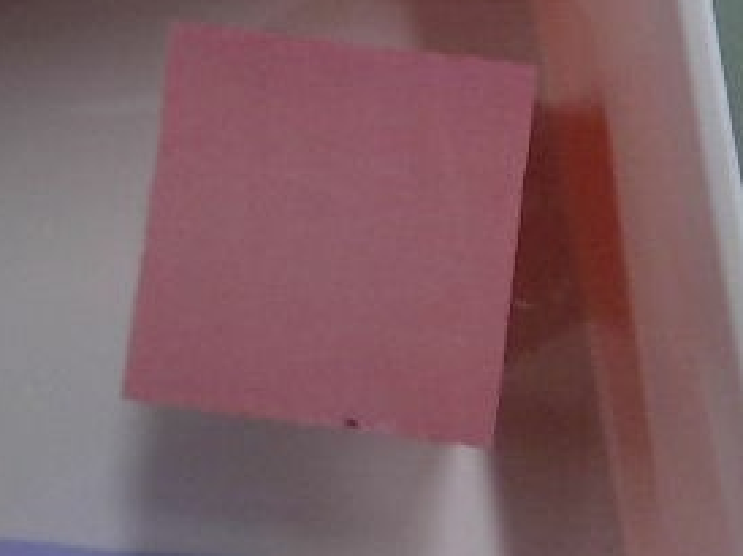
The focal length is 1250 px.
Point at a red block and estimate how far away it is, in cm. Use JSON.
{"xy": [334, 191], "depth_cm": 20.4}
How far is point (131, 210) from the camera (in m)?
0.264
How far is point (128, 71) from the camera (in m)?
0.264
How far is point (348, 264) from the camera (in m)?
0.204
